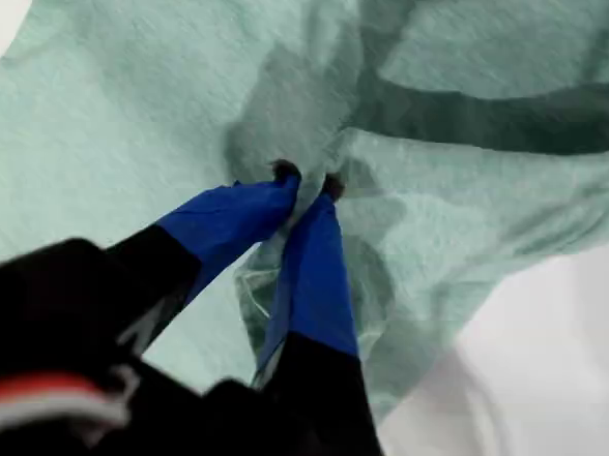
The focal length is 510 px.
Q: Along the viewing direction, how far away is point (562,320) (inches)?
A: Roughly 7.5 in from the viewpoint.
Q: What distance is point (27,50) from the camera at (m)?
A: I'd say 0.260 m.
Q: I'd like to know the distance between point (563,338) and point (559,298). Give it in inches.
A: My estimate is 0.6 in.
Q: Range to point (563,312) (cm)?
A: Point (563,312) sits about 18.9 cm away.
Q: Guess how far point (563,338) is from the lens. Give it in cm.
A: 19.2 cm, roughly.
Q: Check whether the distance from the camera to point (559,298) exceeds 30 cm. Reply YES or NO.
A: NO
